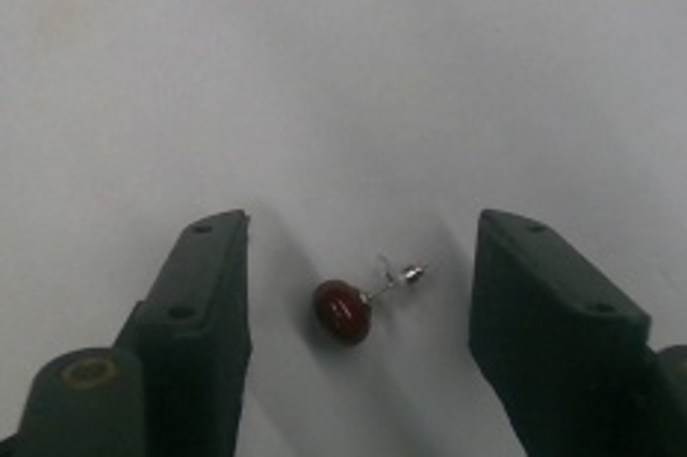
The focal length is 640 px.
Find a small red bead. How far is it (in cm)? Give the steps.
Position in the image: (343, 314)
Opposite edges: (319, 287), (367, 335)
Size in the image = √((367 − 319)² + (335 − 287)²) = 68 px
Physical size ≈ 1.1 cm
Distance from the camera = focal length × physical size / size in the image = 640 × 1.1 / 68 = 10.4 cm
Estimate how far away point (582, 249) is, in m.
0.112
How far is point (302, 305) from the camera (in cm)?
11.2
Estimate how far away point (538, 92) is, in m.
0.115
